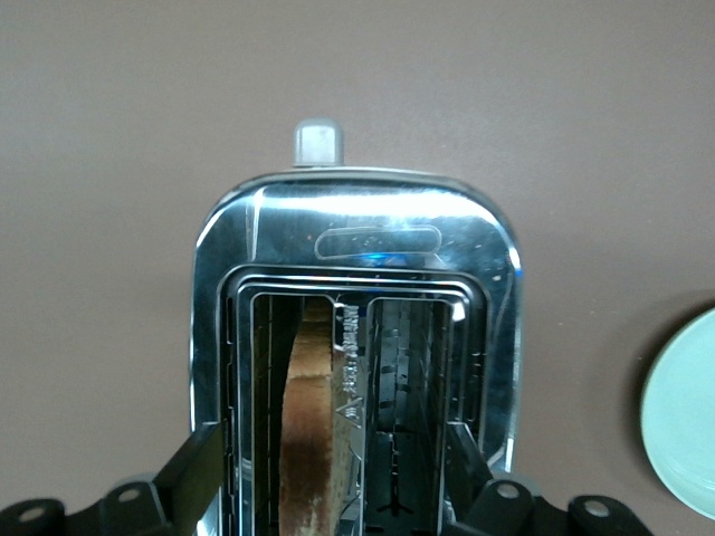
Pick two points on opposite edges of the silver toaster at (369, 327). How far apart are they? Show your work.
Physical size ~ 14.7 cm
Endpoints: (192, 327), (520, 327)
Size in pixels = 520 - 192 = 328 px
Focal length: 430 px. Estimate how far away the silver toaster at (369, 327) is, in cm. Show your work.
Distance = focal length * physical size / size in pixels = 430 * 14.7 / 328 = 19.3 cm
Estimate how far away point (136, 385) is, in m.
0.397
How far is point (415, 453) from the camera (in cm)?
27.5
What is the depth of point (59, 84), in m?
0.366
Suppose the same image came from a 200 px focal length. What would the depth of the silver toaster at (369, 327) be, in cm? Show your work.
Distance = focal length * physical size / size in pixels = 200 * 14.7 / 328 = 9.0 cm
